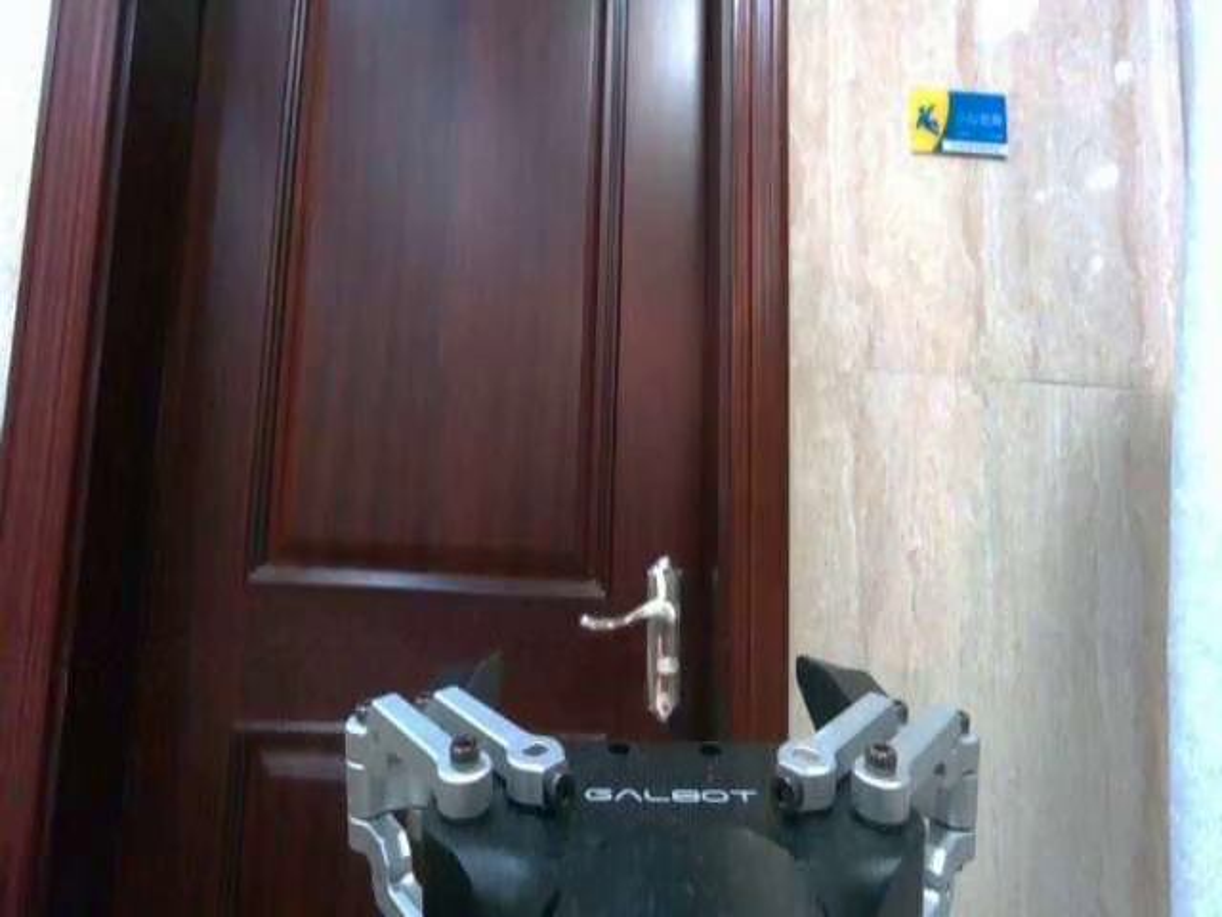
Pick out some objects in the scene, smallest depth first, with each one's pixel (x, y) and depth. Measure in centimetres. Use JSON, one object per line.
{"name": "silver door handle", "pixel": [661, 612], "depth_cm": 74.7}
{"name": "yellow and blue sign", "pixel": [946, 121], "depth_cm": 76.3}
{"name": "dark red wooden door", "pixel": [436, 390], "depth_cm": 79.4}

